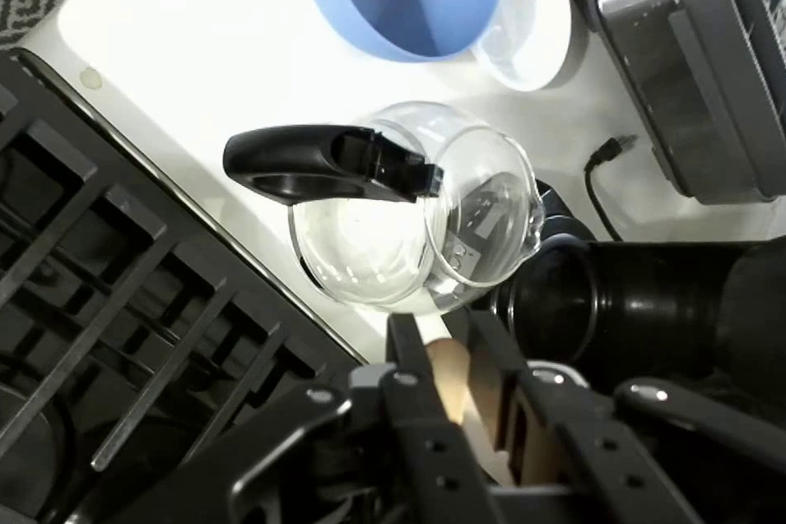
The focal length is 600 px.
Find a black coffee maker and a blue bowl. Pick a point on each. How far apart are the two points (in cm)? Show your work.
Black coffee maker: at (695, 313), depth ≈ 49.0 cm
Blue bowl: at (416, 22), depth ≈ 48.2 cm
Gap across the image ≈ 32.4 cm
Depth gap = 49.0 − 48.2 = 0.8 cm
Total distance = √(gap across the image² + depth gap²) = √(32.4² + 0.8²) = 32.4 cm
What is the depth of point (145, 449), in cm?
40.0
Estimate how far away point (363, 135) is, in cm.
32.3
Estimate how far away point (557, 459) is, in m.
0.105
